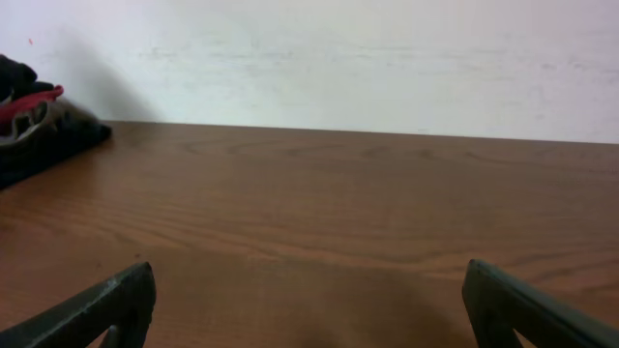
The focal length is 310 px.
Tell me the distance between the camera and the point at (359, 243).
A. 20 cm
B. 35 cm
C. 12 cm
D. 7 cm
B
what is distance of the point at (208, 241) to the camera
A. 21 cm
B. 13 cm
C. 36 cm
C
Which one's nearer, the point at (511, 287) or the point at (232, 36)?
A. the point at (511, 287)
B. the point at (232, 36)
A
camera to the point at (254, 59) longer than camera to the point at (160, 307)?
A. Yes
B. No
A
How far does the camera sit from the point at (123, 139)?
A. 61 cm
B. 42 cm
A
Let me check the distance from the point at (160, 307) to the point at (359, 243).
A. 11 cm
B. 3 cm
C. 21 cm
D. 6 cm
C
